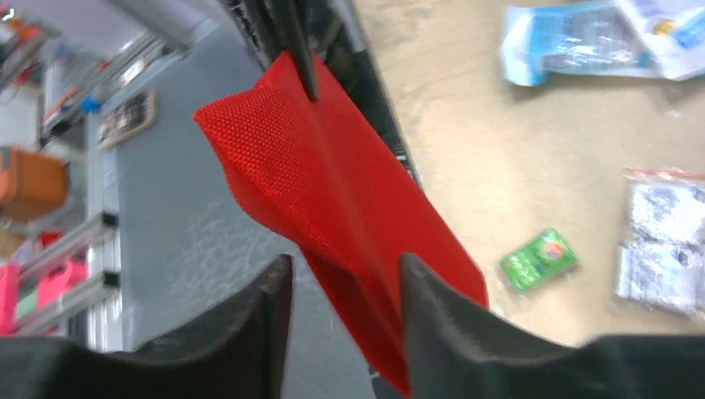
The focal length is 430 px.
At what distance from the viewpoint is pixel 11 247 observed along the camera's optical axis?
234.6 cm

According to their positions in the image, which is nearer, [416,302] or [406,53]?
[416,302]

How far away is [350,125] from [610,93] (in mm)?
330

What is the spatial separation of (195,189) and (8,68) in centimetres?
107.9

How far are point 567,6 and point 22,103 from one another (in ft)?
10.466

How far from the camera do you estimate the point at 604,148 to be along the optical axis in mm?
392

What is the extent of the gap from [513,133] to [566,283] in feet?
0.512

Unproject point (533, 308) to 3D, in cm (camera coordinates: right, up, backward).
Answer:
(16.3, -9.8, -38.4)

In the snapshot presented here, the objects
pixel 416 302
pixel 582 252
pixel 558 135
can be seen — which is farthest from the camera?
pixel 558 135

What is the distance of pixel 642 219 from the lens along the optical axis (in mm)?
356

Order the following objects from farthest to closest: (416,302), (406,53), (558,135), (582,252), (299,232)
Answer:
(406,53), (558,135), (582,252), (299,232), (416,302)

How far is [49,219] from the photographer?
1.270 m

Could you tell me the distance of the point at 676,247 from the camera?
1.101 ft

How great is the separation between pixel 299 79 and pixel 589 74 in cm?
36.4

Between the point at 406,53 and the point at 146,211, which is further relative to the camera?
the point at 146,211

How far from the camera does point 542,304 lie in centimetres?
38.1

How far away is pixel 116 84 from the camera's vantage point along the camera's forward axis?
2.830 ft

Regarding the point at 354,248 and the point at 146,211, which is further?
the point at 146,211

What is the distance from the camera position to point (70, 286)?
709mm

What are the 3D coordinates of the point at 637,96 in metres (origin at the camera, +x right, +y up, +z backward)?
(0.258, 0.093, -0.390)

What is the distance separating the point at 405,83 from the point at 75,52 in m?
0.981

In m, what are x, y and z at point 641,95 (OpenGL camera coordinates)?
(0.260, 0.093, -0.389)

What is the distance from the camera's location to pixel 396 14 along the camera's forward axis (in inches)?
22.06
